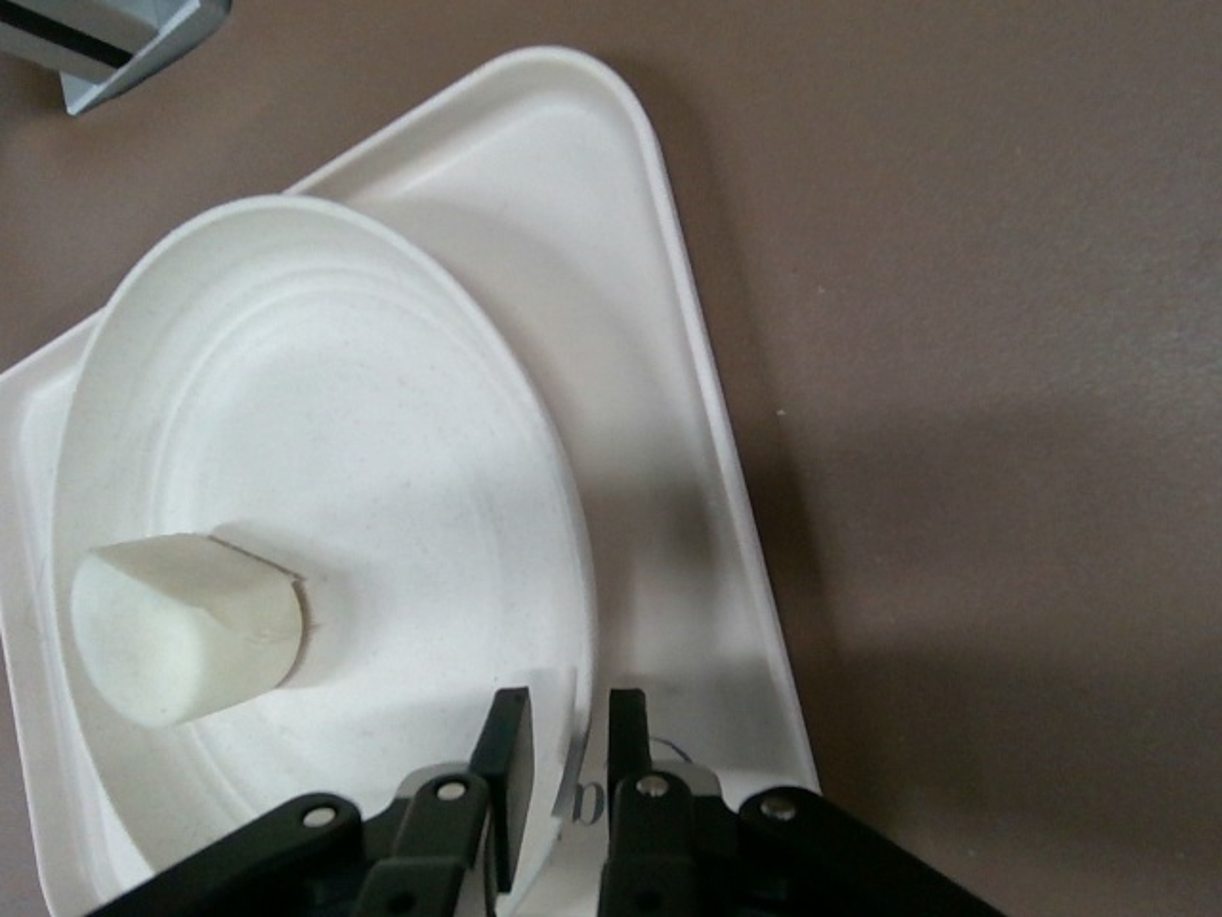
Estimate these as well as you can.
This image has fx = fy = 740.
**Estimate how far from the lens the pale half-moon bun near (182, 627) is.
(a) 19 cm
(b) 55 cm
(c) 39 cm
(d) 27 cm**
a

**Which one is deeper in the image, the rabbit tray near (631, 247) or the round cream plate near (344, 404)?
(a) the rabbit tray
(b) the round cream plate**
b

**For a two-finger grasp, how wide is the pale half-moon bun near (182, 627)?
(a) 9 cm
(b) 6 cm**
b

